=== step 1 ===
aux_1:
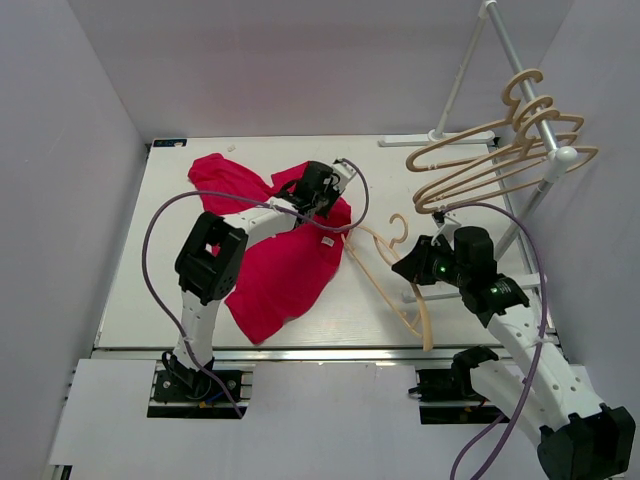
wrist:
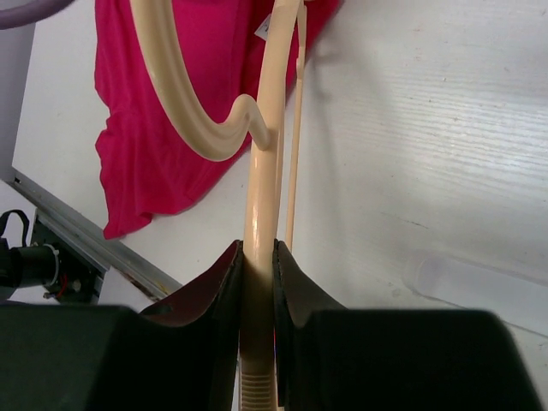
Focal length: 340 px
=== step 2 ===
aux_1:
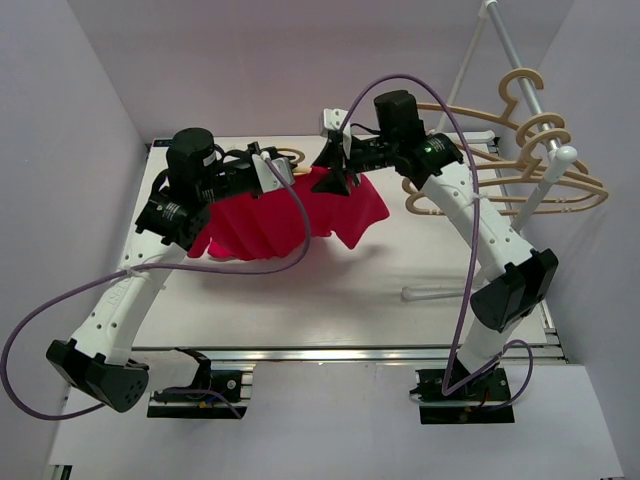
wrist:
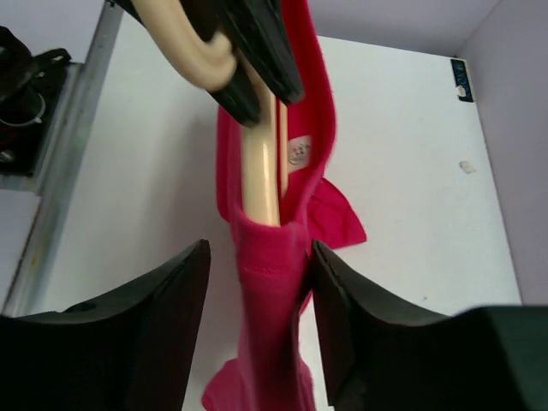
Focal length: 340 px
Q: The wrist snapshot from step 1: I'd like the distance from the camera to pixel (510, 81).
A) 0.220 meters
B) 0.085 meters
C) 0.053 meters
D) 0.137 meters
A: A) 0.220 meters
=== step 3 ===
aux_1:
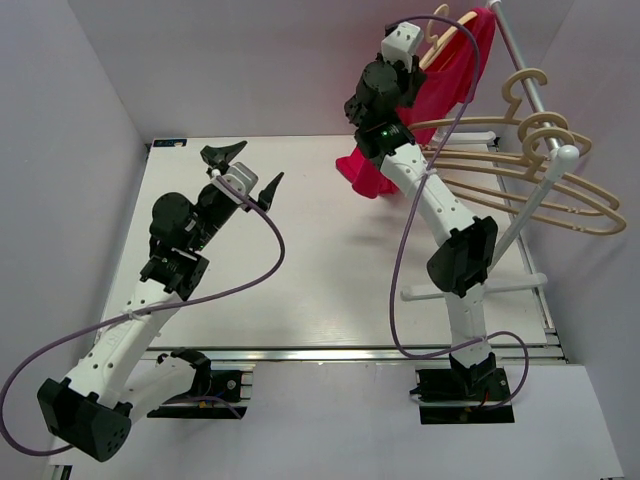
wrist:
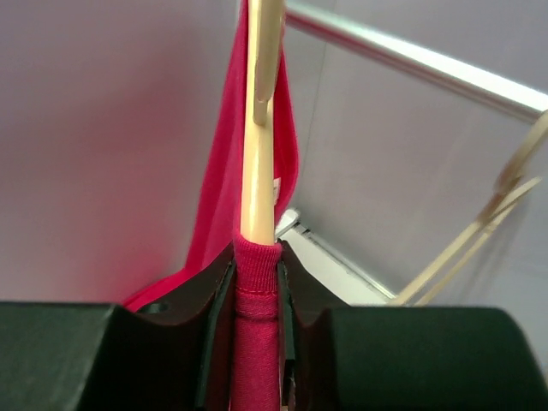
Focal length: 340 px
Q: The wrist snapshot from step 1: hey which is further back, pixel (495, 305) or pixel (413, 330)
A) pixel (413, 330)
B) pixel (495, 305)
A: B) pixel (495, 305)
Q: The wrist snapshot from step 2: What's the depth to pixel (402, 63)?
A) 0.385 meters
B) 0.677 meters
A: B) 0.677 meters
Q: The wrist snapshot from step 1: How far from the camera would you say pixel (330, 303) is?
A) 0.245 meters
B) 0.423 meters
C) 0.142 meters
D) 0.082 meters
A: D) 0.082 meters
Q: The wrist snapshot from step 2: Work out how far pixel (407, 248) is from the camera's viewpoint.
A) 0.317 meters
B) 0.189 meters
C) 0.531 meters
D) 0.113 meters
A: C) 0.531 meters
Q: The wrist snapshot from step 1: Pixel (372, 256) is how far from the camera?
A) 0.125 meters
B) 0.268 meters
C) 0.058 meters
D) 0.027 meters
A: B) 0.268 meters
